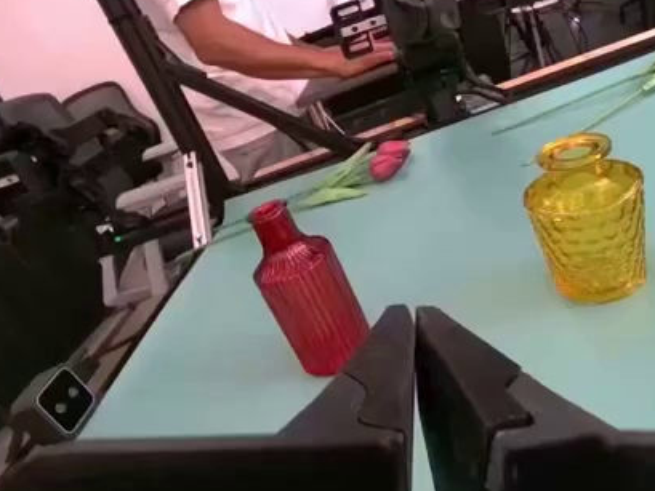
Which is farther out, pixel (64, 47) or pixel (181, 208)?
Pixel (64, 47)
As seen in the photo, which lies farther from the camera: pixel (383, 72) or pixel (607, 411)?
Pixel (383, 72)
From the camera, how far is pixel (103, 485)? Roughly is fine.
37 millimeters
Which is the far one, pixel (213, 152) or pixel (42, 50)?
Pixel (42, 50)
